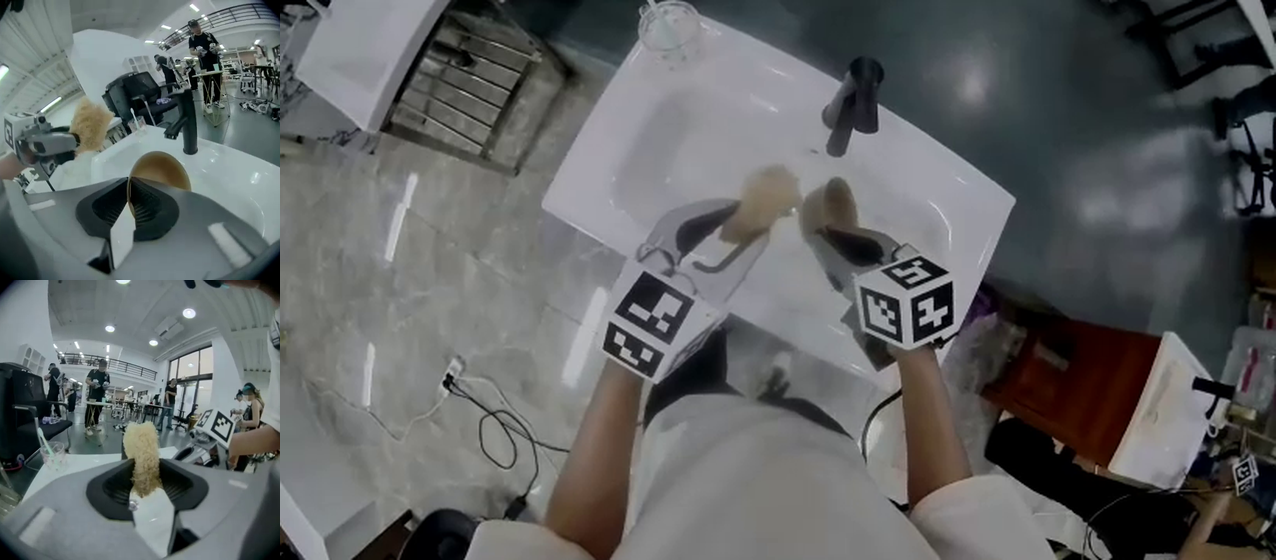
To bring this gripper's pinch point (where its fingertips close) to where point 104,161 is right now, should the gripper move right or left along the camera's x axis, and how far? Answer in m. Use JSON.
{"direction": "left", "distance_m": 0.158}

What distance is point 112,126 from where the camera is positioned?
38.97 inches

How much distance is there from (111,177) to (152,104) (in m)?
1.210

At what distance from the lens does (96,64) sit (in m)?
1.649

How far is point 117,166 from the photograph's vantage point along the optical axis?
33.1cm

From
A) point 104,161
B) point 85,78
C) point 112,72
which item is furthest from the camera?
point 112,72

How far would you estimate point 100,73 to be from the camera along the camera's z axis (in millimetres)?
1807

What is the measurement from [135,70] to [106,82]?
3.518ft

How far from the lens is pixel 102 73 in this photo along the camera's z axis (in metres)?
1.848

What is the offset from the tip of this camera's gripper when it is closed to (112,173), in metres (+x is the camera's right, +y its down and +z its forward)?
(-0.086, 0.086, 0.200)

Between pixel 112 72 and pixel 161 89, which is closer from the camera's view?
pixel 161 89

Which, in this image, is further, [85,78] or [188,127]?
[85,78]

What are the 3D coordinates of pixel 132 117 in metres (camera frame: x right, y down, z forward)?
(-0.118, -0.374, 1.327)

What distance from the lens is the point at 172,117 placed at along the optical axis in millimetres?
1686

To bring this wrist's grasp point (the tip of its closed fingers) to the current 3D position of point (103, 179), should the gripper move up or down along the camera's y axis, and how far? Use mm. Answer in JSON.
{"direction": "down", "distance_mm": 110}

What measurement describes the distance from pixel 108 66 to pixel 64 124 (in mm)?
3983

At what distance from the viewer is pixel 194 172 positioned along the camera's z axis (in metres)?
0.195

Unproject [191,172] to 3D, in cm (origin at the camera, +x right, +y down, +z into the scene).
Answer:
(13.8, 8.7, 20.0)

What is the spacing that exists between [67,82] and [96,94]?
2.784 metres

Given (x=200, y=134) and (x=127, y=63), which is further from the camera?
(x=127, y=63)

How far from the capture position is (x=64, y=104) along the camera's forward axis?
321.6 centimetres

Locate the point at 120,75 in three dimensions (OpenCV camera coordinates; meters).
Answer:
(-0.556, -2.019, 2.118)

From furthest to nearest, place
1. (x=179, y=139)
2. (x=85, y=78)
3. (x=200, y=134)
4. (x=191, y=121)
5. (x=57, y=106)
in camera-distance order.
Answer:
1. (x=57, y=106)
2. (x=85, y=78)
3. (x=200, y=134)
4. (x=179, y=139)
5. (x=191, y=121)

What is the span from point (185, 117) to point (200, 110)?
1823 millimetres

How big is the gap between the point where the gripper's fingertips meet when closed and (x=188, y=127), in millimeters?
196

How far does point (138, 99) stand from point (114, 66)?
1.995 metres

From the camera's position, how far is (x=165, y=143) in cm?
33.8
